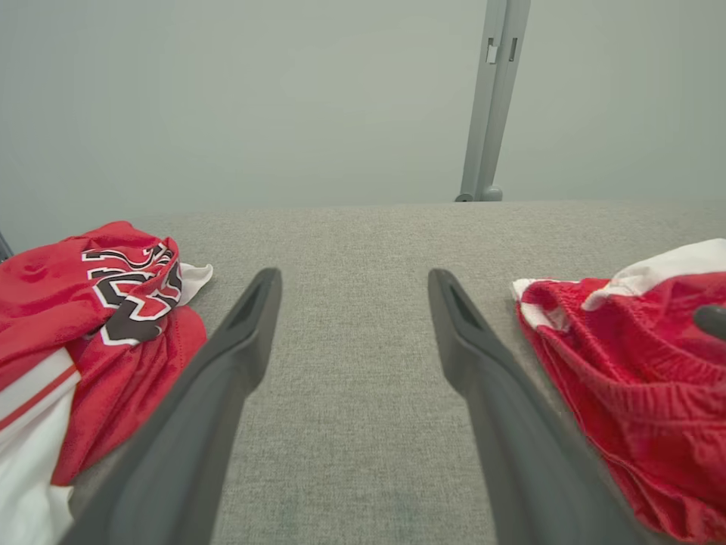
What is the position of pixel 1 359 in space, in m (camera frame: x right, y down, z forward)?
(-0.149, 0.036, 0.141)

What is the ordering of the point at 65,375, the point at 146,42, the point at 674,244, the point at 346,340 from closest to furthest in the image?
1. the point at 65,375
2. the point at 346,340
3. the point at 674,244
4. the point at 146,42

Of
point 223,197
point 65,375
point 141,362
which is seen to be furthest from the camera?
point 223,197

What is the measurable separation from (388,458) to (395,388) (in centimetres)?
3.8

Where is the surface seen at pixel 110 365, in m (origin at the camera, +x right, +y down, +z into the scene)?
(-0.126, 0.047, 0.179)

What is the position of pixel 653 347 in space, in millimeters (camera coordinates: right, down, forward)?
(132, 34, 173)

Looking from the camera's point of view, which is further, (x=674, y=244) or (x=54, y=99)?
(x=54, y=99)

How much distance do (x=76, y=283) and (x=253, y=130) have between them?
502 millimetres

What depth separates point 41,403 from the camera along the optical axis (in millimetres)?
152

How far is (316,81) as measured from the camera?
590 millimetres

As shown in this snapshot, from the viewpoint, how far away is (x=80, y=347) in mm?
181

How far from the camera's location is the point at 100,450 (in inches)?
6.75

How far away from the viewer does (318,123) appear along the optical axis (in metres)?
0.629

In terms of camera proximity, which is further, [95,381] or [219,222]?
[219,222]

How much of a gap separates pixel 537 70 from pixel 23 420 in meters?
0.753

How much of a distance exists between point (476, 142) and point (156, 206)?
0.619m

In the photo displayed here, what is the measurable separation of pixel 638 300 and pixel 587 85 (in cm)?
59.8

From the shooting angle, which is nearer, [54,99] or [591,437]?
[591,437]

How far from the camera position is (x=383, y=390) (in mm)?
207

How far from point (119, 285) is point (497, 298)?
24.0 cm

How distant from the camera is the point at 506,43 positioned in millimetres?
587

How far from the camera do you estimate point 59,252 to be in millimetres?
218

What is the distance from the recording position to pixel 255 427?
19.0 centimetres
